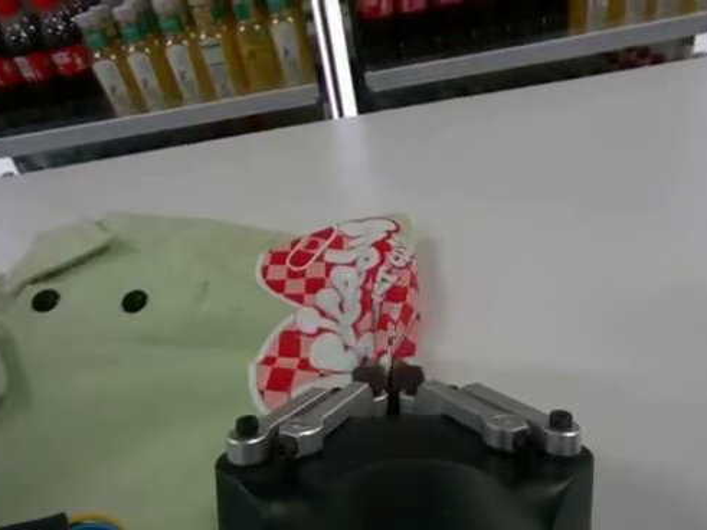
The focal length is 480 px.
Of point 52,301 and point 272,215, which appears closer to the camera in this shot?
point 52,301

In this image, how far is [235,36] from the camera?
0.965 m

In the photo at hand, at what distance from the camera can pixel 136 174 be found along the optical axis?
1.678 feet

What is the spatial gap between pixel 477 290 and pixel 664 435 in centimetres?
11.9

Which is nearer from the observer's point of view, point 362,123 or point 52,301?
point 52,301

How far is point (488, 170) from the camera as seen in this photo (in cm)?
39.2

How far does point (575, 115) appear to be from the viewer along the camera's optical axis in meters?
0.456

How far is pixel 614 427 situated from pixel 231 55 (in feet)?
3.232

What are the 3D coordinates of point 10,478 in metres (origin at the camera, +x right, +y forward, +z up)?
(-0.177, 0.253, -0.111)

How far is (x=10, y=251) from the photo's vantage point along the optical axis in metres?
0.421

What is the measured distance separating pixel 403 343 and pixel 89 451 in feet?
0.571

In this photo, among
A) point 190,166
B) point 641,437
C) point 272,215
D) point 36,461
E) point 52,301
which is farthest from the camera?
point 190,166

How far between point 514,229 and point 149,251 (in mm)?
262

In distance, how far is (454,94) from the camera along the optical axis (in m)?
1.184

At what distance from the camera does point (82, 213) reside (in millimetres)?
460

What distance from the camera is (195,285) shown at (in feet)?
1.022

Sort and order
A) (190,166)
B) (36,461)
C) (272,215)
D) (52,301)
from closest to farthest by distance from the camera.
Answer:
1. (36,461)
2. (52,301)
3. (272,215)
4. (190,166)

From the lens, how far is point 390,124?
1.671 feet

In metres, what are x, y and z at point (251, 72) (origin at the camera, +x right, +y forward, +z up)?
(-0.209, 0.992, 0.393)

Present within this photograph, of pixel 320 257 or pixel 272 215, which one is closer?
pixel 320 257

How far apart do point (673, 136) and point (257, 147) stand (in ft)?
1.298

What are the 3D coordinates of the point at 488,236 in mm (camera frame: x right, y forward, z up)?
(91, 318, 19)

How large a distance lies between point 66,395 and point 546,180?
0.349 meters
